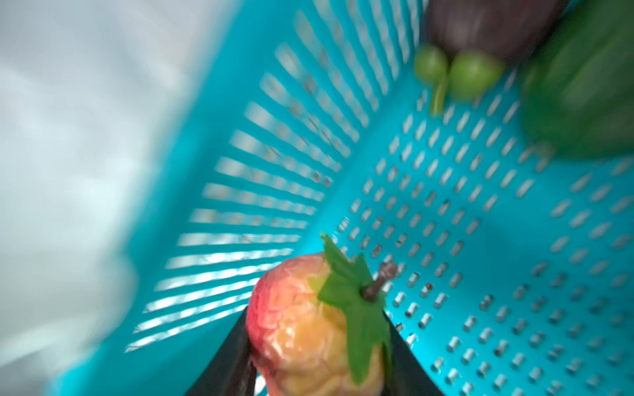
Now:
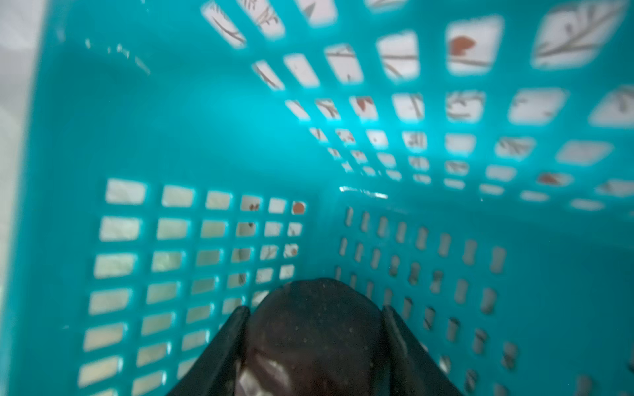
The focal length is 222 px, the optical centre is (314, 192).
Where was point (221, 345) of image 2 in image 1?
on the gripper
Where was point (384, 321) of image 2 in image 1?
on the gripper
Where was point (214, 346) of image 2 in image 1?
on the gripper
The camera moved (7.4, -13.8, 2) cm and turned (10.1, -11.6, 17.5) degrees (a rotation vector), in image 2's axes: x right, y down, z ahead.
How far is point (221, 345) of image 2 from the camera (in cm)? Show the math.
In image 1: it moves with the camera, so can't triangulate
Depth by eye ≈ 7.0 cm
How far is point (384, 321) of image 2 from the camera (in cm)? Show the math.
In image 1: it moves with the camera, so can't triangulate
Depth by eye ≈ 8.6 cm
